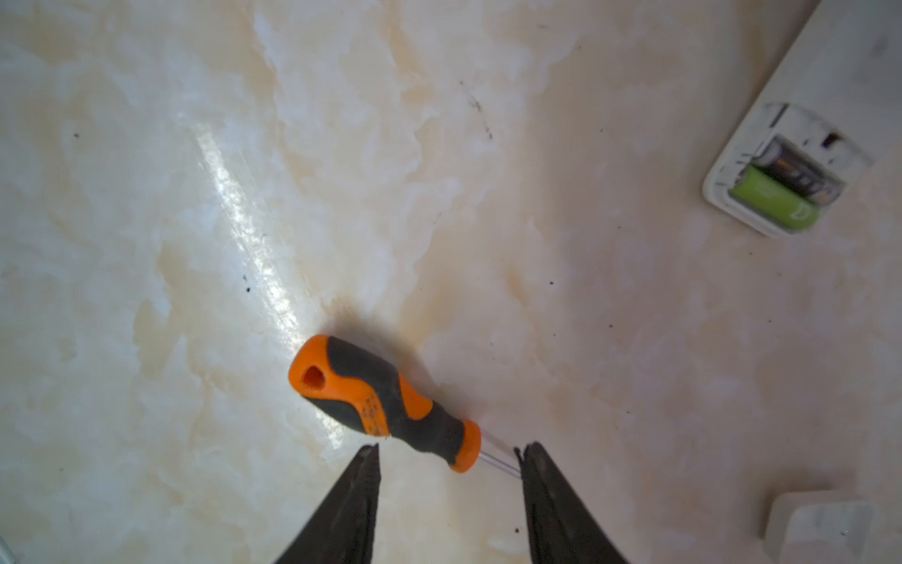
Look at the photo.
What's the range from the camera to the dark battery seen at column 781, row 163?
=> 13.3 cm.
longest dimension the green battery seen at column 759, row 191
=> 3.5 cm.
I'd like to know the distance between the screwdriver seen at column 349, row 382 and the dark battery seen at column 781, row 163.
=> 19.4 cm.
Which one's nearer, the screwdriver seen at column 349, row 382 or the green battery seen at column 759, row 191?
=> The screwdriver.
